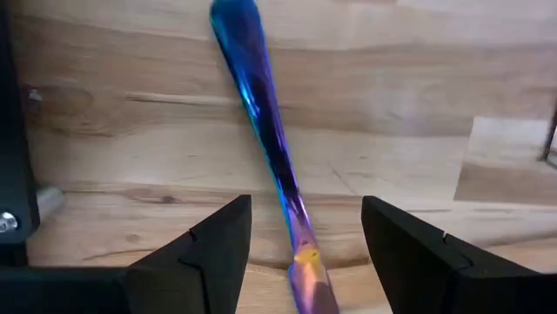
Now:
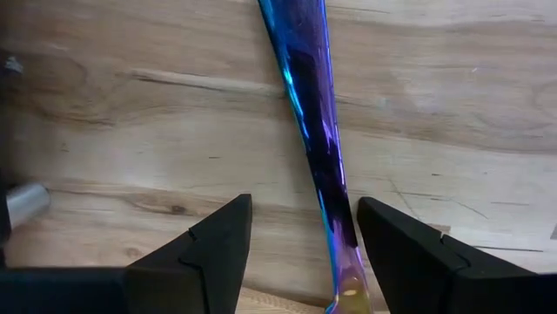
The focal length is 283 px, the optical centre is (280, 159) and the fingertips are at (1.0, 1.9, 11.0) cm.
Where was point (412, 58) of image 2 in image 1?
[334, 73]
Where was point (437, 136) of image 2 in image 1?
[359, 128]
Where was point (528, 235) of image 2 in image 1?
[436, 198]
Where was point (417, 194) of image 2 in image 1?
[350, 173]
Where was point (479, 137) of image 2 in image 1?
[390, 127]
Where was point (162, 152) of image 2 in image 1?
[152, 154]
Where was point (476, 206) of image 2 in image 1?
[395, 179]
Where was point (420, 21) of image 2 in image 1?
[338, 46]
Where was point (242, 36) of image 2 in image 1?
[207, 64]
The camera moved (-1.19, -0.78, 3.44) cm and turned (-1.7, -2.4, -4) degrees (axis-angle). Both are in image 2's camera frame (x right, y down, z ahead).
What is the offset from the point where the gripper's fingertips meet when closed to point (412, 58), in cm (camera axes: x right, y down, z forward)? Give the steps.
In image 1: (334, 73)
Lens distortion: small
Corrected for the turn = (334, 73) rotated by (1.7, 2.4, 4) degrees = (353, 67)
Shift in x = 353 - 412 = -59 px
Pixels from centre = 353 - 280 = 73 px
Depth = (focal length × move right - pixels from centre × move ahead) / shift = (283 × (-1.19) - 73 × 3.44) / (-59) = (-336.77 - 251.12) / (-59) = -587.89 / (-59) = 10.0 cm
Right of the camera = (x - centre x) × depth / focal length = (412 - 280) × 10.0 / 283 = 4.7 cm
Down from the camera = (y - centre y) × depth / focal length = (58 - 159) × 10.0 / 283 = -3.6 cm
From the fingertips = (right, down, depth) - fingertips = (4.7, -3.6, 10.0) - (1.0, 1.9, 11.0) = (3.7, -5.5, -1.0) cm
Between the fingers? no
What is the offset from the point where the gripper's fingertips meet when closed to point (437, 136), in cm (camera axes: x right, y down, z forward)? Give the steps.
In image 1: (359, 128)
Lens distortion: small
Corrected for the turn = (359, 128) rotated by (1.7, 2.4, 4) degrees = (375, 125)
Shift in x = 375 - 437 = -62 px
Pixels from centre = 375 - 280 = 95 px
Depth = (focal length × move right - pixels from centre × move ahead) / shift = (283 × (-1.19) - 95 × 3.44) / (-62) = (-336.77 - 326.8) / (-62) = -663.57 / (-62) = 10.7 cm
Right of the camera = (x - centre x) × depth / focal length = (437 - 280) × 10.7 / 283 = 5.9 cm
Down from the camera = (y - centre y) × depth / focal length = (136 - 159) × 10.7 / 283 = -0.9 cm
From the fingertips = (right, down, depth) - fingertips = (5.9, -0.9, 10.7) - (1.0, 1.9, 11.0) = (4.9, -2.8, -0.3) cm
Between the fingers? no
